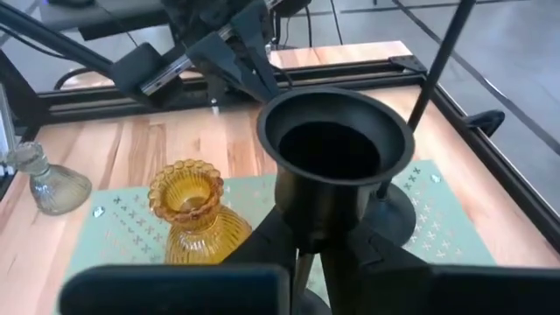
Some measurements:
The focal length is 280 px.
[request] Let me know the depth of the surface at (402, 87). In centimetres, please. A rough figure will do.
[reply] 58 cm.
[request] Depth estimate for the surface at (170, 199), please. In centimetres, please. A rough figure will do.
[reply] 15 cm.
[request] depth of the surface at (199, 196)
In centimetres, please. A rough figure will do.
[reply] 15 cm.
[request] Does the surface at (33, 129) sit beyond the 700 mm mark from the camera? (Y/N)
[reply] N.
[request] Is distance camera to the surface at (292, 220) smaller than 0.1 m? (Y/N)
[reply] Y.
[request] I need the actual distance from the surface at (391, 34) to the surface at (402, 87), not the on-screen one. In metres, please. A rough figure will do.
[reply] 2.41 m.
